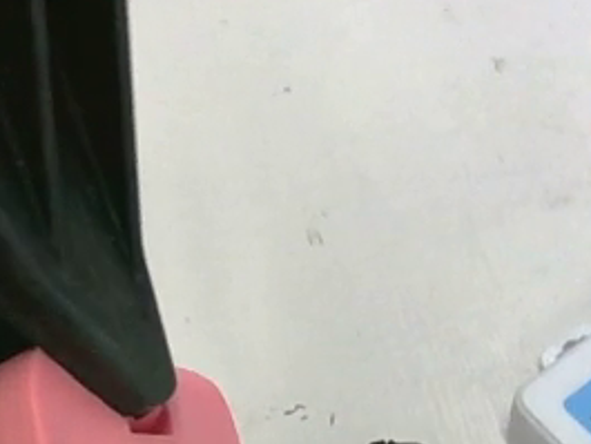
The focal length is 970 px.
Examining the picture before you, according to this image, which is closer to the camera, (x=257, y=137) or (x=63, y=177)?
(x=63, y=177)

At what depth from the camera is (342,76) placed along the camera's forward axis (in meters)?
0.496

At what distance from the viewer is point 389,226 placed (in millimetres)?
447

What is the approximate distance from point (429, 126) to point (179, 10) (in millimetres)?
156

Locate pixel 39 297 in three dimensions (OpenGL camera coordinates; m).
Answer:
(-0.040, -0.012, -0.146)

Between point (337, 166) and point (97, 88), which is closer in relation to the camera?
point (97, 88)

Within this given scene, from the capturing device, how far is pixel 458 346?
0.413 m

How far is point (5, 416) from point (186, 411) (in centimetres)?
4.3

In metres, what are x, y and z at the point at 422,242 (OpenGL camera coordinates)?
(0.053, -0.010, -0.441)

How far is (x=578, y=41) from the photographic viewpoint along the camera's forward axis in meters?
0.485

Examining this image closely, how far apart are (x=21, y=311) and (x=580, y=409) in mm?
262

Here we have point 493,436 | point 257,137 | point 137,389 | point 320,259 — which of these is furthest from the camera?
point 257,137

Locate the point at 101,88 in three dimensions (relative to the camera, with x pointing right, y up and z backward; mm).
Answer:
(-34, 23, -171)

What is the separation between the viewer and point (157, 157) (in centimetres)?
48.7

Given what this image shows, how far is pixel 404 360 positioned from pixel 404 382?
0.033 ft

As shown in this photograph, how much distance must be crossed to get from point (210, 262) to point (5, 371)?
0.977ft

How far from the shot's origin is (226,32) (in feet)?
1.718

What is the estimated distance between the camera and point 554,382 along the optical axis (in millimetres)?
367

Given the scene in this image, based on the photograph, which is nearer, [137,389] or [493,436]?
[137,389]

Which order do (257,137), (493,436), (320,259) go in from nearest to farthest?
(493,436) → (320,259) → (257,137)

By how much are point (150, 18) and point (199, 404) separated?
0.385 m

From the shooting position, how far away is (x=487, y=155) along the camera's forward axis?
1.508ft

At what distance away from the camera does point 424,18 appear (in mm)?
506
